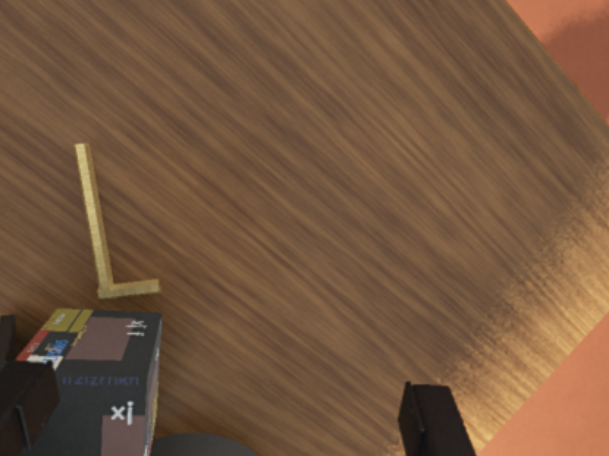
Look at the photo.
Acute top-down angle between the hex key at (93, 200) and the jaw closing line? 82 degrees
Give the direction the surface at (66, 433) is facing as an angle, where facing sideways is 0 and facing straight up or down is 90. 90 degrees
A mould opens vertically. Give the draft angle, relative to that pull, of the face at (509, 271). 90 degrees
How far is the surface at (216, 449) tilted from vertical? 0 degrees
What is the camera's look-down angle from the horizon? 74 degrees
